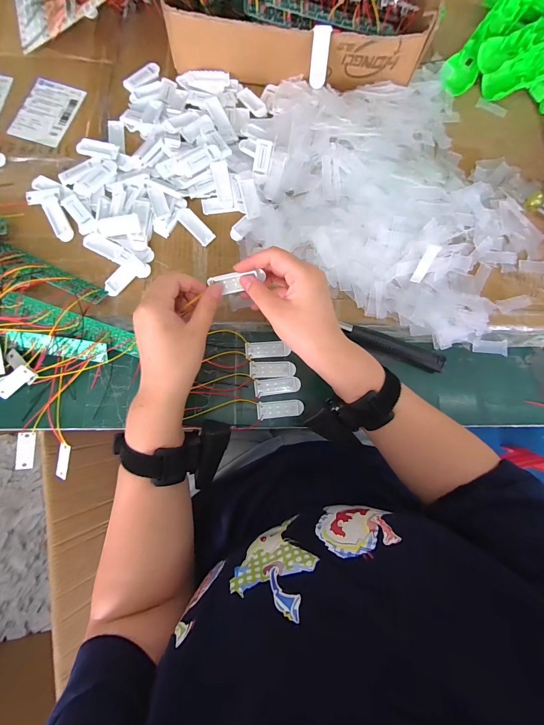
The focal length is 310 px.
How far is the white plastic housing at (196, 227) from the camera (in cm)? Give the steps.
Endpoints: (177, 209), (210, 243)
Actual size ≈ 6.3 cm
Size in the image = sqrt((210 - 177)^2 + (243 - 209)^2) = 47 px
Distance = focal length * actual size / size in the image = 310 * 6.3 / 47 = 41.6 cm
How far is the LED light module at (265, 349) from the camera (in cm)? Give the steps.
Endpoints: (245, 352), (290, 349)
Actual size ≈ 5.9 cm
Size in the image = sqrt((290 - 245)^2 + (352 - 349)^2) = 45 px
Distance = focal length * actual size / size in the image = 310 * 5.9 / 45 = 40.6 cm
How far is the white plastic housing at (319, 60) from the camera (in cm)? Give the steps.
Endpoints: (323, 24), (317, 89)
Actual size ≈ 8.4 cm
Size in the image = sqrt((323 - 317)^2 + (89 - 24)^2) = 65 px
Distance = focal length * actual size / size in the image = 310 * 8.4 / 65 = 40.1 cm
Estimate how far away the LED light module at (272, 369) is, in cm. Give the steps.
Endpoints: (249, 370), (296, 369)
Actual size ≈ 6.0 cm
Size in the image = sqrt((296 - 249)^2 + (370 - 369)^2) = 47 px
Distance = focal length * actual size / size in the image = 310 * 6.0 / 47 = 39.6 cm
